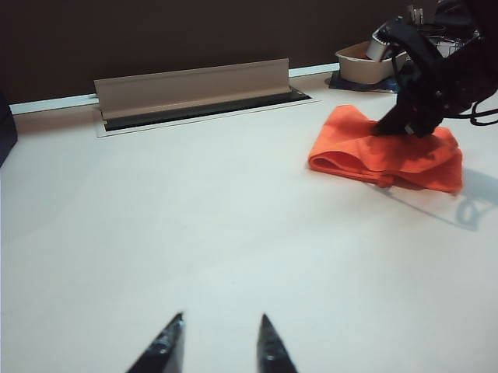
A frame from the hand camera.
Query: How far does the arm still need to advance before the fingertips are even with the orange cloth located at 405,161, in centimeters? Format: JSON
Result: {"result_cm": 30.9}
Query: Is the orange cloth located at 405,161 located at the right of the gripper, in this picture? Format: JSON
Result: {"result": true}
